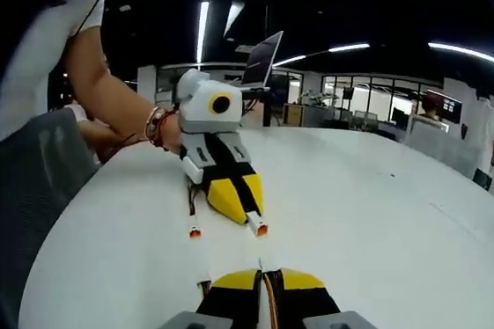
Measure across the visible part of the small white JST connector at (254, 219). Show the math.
Physical size ≈ 2.6 cm
Endpoints: (249, 212), (264, 234)
Apparent size = √((264 − 249)² + (234 − 212)²) = 27 px
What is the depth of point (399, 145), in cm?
72.4
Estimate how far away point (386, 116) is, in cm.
444.2
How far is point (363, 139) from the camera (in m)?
0.69
